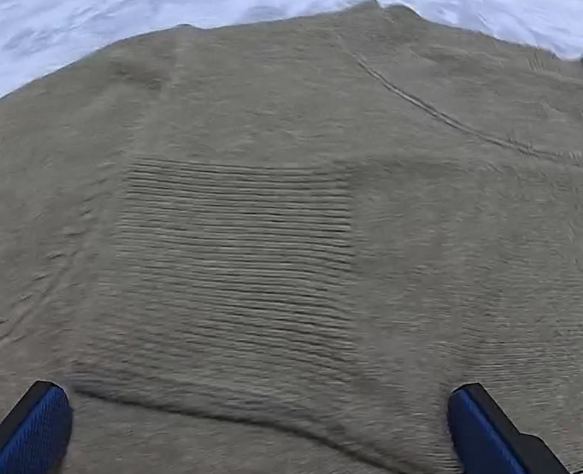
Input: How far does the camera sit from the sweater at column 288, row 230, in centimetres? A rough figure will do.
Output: 15 centimetres.
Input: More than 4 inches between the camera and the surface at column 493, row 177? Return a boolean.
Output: True
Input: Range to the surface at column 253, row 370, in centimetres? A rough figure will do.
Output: 12 centimetres.
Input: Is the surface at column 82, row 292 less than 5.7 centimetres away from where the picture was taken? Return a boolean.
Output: False
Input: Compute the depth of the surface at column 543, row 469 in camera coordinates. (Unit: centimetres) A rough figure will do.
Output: 7 centimetres.
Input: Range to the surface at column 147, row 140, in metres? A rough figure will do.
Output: 0.16 metres.
